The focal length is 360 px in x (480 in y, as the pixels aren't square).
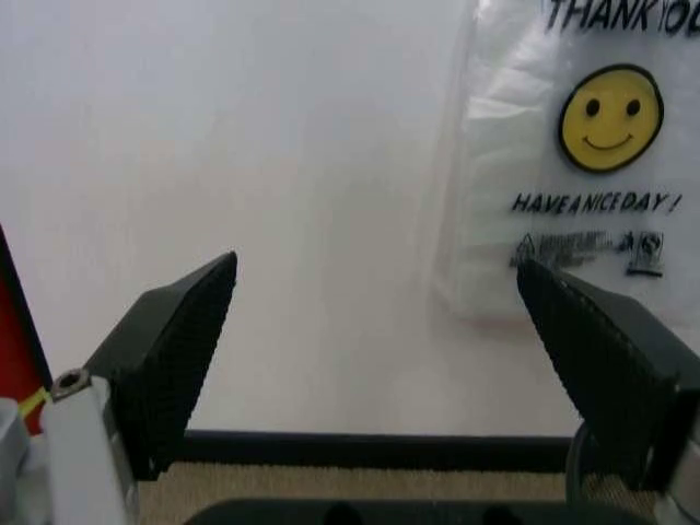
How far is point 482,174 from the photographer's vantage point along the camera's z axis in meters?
0.416

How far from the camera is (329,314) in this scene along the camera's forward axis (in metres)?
0.505

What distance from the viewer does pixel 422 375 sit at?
53.1 cm

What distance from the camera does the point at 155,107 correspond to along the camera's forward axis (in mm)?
431

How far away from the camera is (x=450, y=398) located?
54.1 centimetres

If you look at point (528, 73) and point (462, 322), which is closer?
point (528, 73)

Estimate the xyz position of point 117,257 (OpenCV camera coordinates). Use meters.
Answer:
(-0.324, -0.004, 0.493)

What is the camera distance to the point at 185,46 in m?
0.410

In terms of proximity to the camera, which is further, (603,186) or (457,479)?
(457,479)

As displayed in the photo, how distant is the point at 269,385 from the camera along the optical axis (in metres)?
0.546

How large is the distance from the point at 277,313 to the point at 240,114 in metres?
0.207

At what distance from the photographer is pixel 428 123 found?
42.5 centimetres

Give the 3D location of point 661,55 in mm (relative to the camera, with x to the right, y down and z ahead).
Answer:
(335, -166, 381)

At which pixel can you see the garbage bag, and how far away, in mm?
[568,164], 406 mm

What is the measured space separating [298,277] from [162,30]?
10.76 inches

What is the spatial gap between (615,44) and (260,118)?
1.289ft

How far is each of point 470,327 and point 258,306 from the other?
30.2 centimetres
